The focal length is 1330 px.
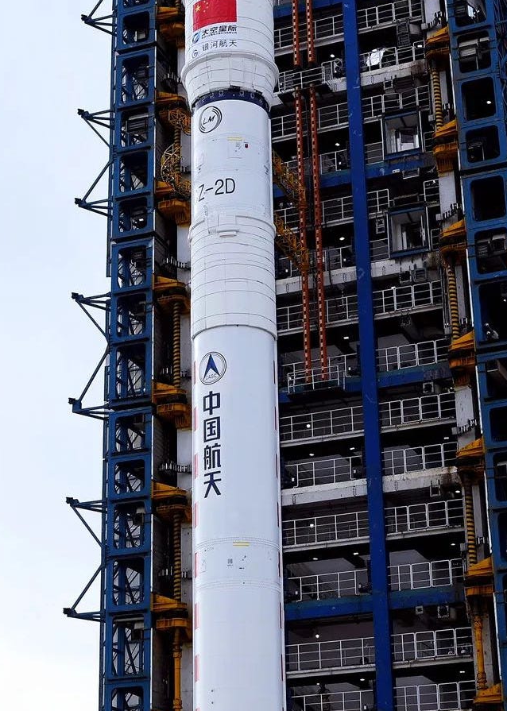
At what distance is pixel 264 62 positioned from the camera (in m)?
47.1

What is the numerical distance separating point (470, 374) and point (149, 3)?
27167 millimetres

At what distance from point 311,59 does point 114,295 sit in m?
15.2

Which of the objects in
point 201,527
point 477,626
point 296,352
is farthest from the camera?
point 296,352

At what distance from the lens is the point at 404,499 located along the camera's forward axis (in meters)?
58.6

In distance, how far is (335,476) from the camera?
2426 inches

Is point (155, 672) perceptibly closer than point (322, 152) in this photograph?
Yes

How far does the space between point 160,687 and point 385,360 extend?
59.2ft

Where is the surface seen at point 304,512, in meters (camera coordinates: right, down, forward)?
(2.38, 7.30, 61.51)

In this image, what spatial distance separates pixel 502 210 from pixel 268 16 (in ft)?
55.2

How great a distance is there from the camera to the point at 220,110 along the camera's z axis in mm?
45731

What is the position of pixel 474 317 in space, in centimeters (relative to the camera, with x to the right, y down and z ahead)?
(928, -160, 5623)

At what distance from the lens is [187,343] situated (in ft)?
210

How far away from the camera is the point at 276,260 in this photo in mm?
66133

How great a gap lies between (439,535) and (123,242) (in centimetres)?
2132

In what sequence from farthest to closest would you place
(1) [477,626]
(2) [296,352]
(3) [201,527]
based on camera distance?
(2) [296,352] → (1) [477,626] → (3) [201,527]

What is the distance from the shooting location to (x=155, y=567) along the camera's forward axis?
59117mm

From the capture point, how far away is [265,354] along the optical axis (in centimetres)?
4317

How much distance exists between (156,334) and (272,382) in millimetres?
20782

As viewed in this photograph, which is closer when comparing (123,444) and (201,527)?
(201,527)

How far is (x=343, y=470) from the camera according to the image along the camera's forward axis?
62208mm

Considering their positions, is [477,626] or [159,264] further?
[159,264]

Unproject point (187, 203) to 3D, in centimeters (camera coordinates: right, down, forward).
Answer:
(-325, -743, 6550)
